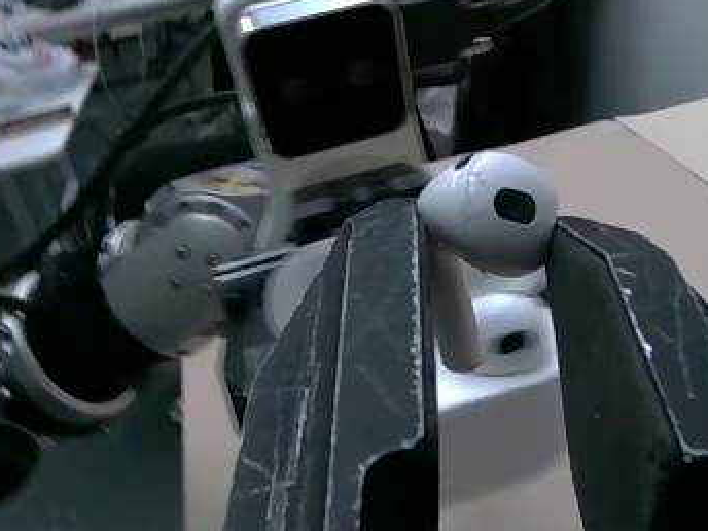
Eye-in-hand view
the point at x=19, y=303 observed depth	319 mm
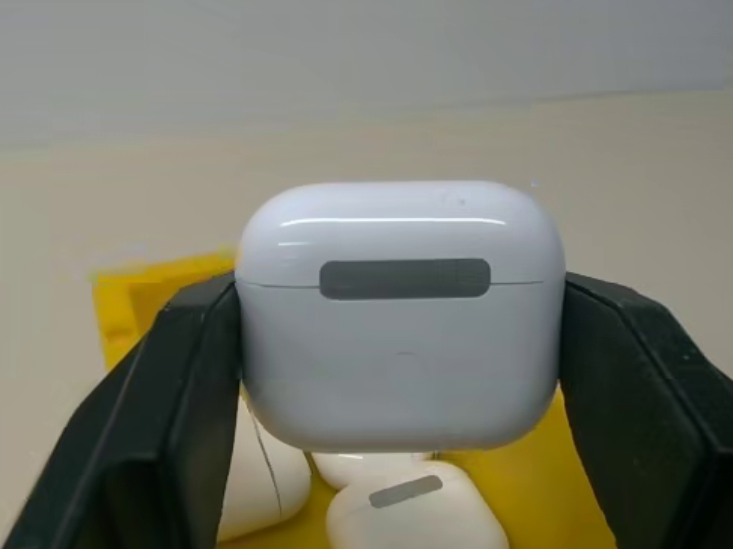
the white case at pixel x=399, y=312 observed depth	86 mm
